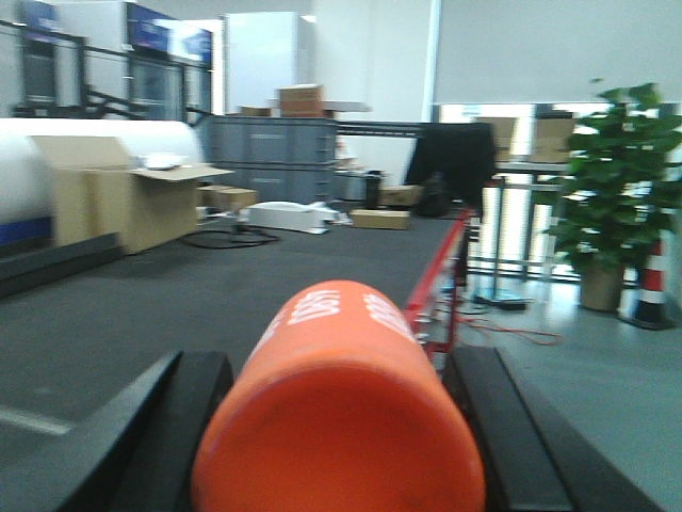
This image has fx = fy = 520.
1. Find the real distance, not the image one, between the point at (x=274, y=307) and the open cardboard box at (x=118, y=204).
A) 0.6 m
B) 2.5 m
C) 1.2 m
A) 0.6 m
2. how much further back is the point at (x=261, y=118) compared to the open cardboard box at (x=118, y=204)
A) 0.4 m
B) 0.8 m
B) 0.8 m
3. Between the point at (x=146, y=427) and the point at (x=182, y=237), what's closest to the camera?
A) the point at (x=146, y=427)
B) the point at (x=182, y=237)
A) the point at (x=146, y=427)
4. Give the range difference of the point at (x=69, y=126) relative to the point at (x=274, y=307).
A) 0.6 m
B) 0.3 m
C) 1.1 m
A) 0.6 m
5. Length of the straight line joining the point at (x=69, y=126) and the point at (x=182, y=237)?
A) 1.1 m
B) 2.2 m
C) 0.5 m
C) 0.5 m
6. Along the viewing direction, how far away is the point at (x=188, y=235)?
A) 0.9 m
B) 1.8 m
B) 1.8 m
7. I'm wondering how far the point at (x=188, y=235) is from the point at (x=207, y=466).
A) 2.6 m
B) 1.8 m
B) 1.8 m
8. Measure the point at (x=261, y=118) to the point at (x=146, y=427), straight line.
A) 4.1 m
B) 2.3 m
B) 2.3 m
